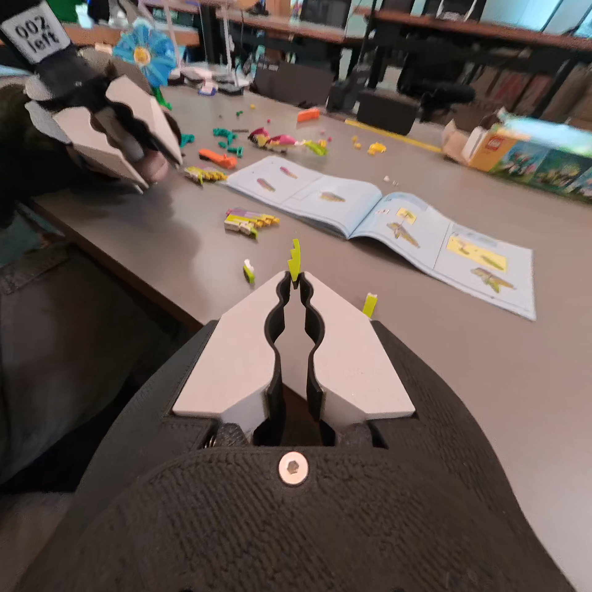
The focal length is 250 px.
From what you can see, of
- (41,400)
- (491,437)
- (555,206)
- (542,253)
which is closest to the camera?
(491,437)

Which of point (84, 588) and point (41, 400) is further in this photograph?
point (41, 400)

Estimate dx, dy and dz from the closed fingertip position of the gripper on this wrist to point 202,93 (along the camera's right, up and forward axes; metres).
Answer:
(-0.229, 0.479, 0.452)

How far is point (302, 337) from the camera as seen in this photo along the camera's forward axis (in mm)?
193

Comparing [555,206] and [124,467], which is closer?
[124,467]

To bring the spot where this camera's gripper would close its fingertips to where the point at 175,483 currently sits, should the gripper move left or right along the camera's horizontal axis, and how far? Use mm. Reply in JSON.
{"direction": "left", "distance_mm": 23}

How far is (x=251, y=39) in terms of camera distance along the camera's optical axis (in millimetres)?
1802

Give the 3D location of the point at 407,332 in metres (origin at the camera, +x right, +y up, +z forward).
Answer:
(0.093, -0.031, 0.206)

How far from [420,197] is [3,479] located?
1.967 ft

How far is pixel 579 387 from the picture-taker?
0.188 meters

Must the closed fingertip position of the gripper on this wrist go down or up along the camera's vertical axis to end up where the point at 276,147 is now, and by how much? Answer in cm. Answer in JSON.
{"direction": "up", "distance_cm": 23.6}

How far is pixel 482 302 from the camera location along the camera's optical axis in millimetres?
238

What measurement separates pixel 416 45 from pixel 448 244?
175.4cm

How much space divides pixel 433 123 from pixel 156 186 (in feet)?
10.878

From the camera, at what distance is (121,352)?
344 millimetres

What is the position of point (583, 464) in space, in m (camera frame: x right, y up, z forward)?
(0.178, -0.104, 0.154)

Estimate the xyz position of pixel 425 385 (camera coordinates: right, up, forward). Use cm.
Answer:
(3.7, -2.6, 7.1)

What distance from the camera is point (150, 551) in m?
0.040

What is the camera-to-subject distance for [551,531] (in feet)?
0.429

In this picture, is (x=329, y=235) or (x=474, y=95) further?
(x=474, y=95)

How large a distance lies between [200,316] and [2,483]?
0.966ft

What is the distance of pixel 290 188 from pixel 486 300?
263 millimetres

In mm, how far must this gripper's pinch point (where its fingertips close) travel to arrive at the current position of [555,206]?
494

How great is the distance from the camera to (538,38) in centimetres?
107.8

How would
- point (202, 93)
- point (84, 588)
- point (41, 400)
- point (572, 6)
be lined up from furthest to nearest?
point (572, 6) > point (202, 93) > point (41, 400) > point (84, 588)

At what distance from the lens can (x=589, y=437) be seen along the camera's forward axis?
165 mm

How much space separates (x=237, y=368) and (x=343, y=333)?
38 mm
